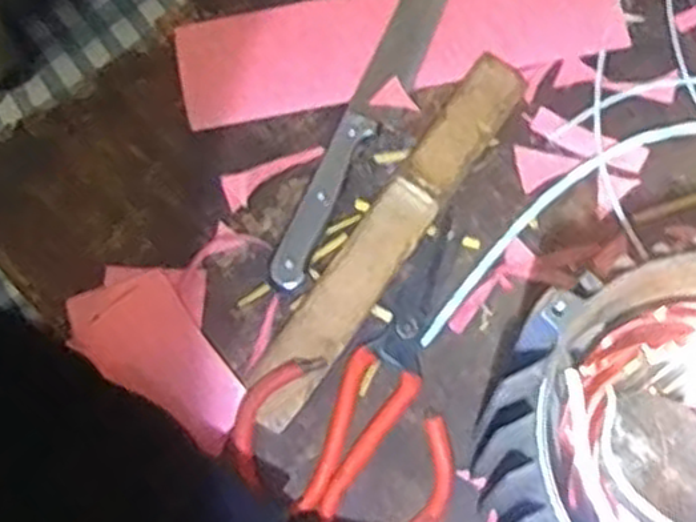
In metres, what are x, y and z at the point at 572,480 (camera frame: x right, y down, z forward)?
(0.084, 0.082, 0.338)

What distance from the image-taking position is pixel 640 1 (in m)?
0.558

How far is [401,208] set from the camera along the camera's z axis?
1.666 feet

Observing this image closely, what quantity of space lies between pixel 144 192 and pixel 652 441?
1.032 feet

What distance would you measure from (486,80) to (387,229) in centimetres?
11.2

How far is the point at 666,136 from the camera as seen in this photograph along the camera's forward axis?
0.520 meters

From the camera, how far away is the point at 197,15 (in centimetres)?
57.8

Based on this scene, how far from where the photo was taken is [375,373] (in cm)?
48.8

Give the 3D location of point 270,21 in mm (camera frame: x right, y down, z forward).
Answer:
(-48, -148, 564)

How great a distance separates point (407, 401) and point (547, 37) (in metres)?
0.240

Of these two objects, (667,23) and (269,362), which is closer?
(269,362)

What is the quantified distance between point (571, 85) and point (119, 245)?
0.282 meters

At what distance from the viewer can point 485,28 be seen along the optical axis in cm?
55.3

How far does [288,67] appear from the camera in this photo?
55.2 centimetres

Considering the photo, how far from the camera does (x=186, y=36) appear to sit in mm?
562

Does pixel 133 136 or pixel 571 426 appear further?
pixel 133 136

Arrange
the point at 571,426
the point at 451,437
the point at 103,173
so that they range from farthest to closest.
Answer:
the point at 103,173 > the point at 451,437 > the point at 571,426

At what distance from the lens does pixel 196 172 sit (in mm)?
533

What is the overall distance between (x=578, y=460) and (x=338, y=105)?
27.9 centimetres

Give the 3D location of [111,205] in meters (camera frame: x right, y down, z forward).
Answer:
(-0.137, -0.032, 0.528)

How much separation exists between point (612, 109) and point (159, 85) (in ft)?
0.891

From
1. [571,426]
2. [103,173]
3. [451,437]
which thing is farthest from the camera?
[103,173]

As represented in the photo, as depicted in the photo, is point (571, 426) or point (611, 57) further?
point (611, 57)
